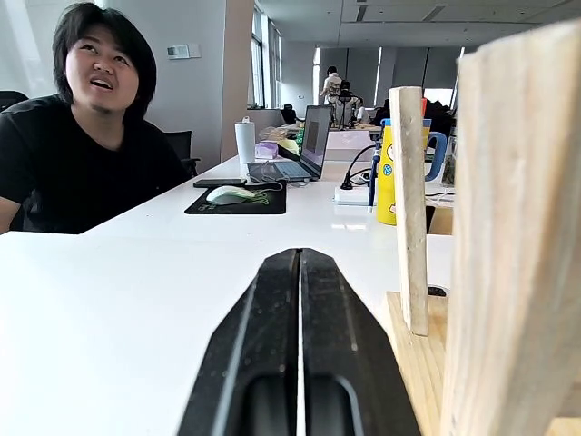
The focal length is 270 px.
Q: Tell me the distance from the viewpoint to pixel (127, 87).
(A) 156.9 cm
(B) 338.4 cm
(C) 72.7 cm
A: C
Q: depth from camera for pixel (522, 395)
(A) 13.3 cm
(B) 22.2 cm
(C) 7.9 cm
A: C
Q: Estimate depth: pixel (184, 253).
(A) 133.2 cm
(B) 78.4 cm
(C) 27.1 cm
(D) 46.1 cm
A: D
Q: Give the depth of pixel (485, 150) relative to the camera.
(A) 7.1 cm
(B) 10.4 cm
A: A
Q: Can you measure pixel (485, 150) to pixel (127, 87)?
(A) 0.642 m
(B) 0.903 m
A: B
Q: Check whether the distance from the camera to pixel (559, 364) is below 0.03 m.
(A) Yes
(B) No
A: B
